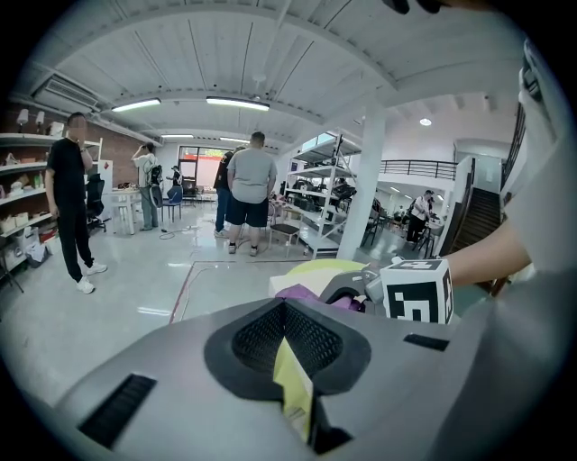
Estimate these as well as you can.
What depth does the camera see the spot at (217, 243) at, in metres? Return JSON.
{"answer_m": 2.12}
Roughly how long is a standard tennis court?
About 24 metres (78 feet)
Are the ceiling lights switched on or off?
The ceiling lights are switched on.
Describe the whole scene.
A wide fisheye view shows a large workshop-like room with a pale floor, a white ceiling and shelves holding various items. Several people are standing around, and a grey gripper with dark textured jaws fills the foreground. An arm reaches in from the right near a white cube with a black-and-white square pattern.
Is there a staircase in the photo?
Yes, there is a staircase on the right side of the room.
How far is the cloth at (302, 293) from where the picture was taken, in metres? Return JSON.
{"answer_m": 0.24}
